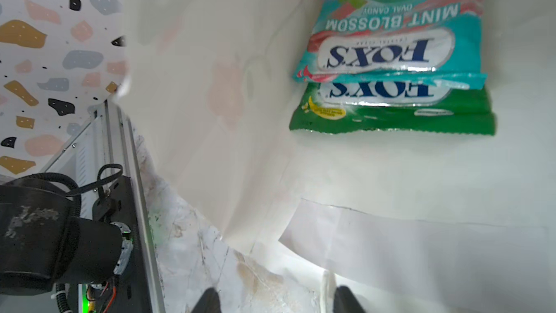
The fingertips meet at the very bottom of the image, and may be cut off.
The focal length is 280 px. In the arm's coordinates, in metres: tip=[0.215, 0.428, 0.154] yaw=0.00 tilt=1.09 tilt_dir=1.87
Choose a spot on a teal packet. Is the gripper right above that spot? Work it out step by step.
Teal packet: at (397, 4)
Spot straight below the gripper: (367, 312)
Offset right in the picture ~ 0.072 m
Offset up in the picture ~ 0.188 m
Picture right, in the arm's axes = (cos(yaw), sin(yaw)) = (cos(0.00), sin(0.00)) = (1.000, 0.000)
Picture up, in the arm's axes = (-sin(yaw), cos(yaw)) = (0.000, 1.000)
Move = offset right * picture right + offset up * picture up = 0.072 * (1.000, 0.000) + 0.188 * (0.000, 1.000) = (0.072, 0.188) m
Target = tip + move = (0.215, 0.428) + (0.072, 0.188) = (0.287, 0.616) m
Distance to move = sqrt(0.072**2 + 0.188**2) = 0.201 m
Lined up (within 0.02 m)? 0.201 >= 0.02, so no
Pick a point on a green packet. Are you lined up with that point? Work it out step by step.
Green packet: at (392, 114)
Spot straight below the gripper: (367, 312)
Offset right in the picture ~ 0.049 m
Offset up in the picture ~ 0.117 m
Picture right, in the arm's axes = (cos(yaw), sin(yaw)) = (cos(0.00), sin(0.00)) = (1.000, 0.000)
Picture up, in the arm's axes = (-sin(yaw), cos(yaw)) = (0.000, 1.000)
Move = offset right * picture right + offset up * picture up = 0.049 * (1.000, 0.000) + 0.117 * (0.000, 1.000) = (0.049, 0.117) m
Target = tip + move = (0.215, 0.428) + (0.049, 0.117) = (0.264, 0.545) m
Distance to move = sqrt(0.049**2 + 0.117**2) = 0.127 m
Lined up (within 0.02 m)? 0.127 >= 0.02, so no
